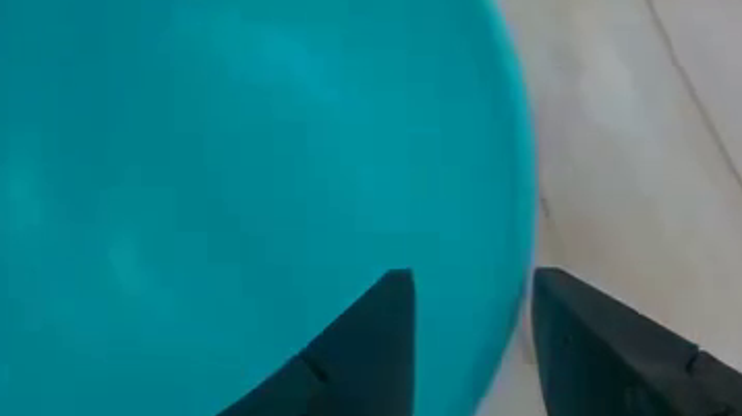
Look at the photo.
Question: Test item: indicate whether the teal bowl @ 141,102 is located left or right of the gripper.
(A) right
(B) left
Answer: B

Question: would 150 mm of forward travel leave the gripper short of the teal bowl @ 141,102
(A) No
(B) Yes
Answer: A

